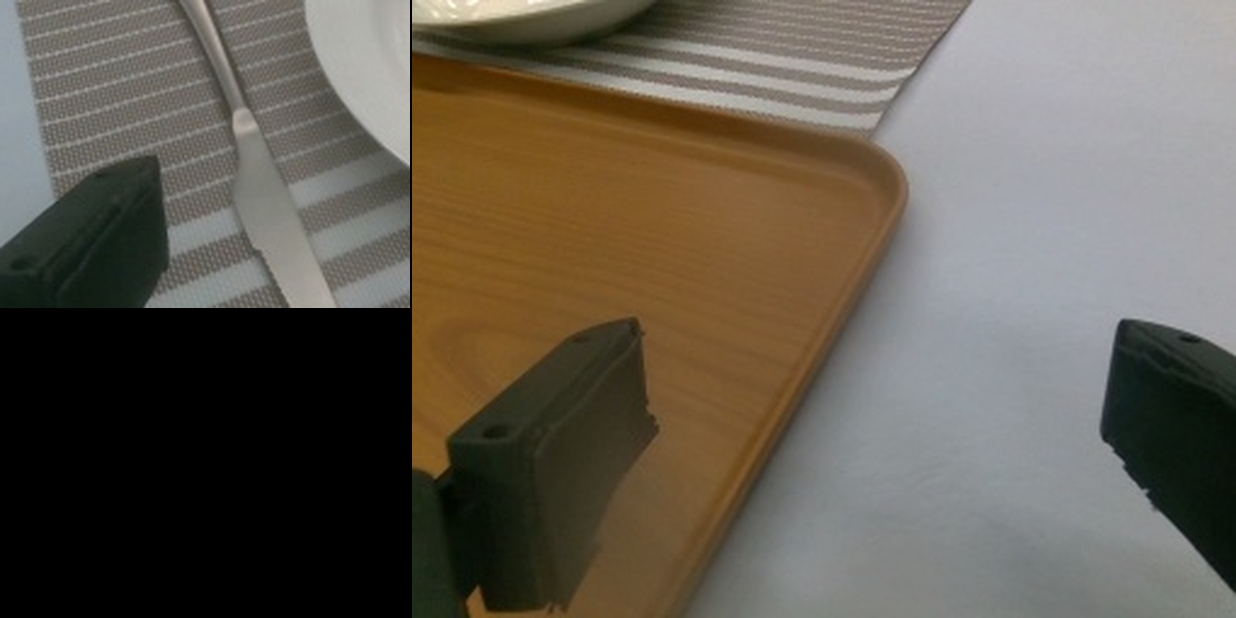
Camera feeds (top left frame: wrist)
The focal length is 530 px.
Is it the case that the knife near 282,221 is closer to the camera than pixel 183,81? True or false?
Answer:
True
Distance, pixel 183,81 to pixel 367,73?
Answer:
8.3 cm
Could you estimate how far pixel 178,260 is from the camera?
Answer:
19.5 cm
Is the gap between the camera and pixel 202,57 smaller than 18 cm? True or false?
Answer:
False
How far does pixel 381,282 sit from the knife near 282,221?
Answer:
4.2 cm
Could you estimate how far pixel 381,282 is from the camera?
Answer:
17.9 cm
